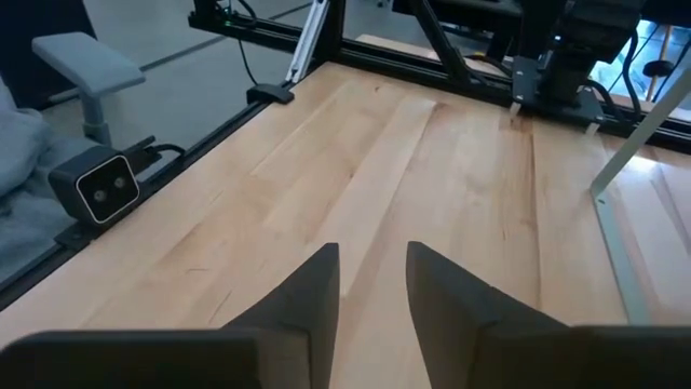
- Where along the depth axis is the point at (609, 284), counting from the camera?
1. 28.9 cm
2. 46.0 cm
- 1
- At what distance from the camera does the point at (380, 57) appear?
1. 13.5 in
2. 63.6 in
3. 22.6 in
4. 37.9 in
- 3
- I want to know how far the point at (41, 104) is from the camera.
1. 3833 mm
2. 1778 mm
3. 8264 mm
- 2
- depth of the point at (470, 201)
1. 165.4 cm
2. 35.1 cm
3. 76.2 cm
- 2
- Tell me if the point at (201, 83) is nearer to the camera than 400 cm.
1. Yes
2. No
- 1
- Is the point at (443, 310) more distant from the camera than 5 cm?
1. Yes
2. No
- 1
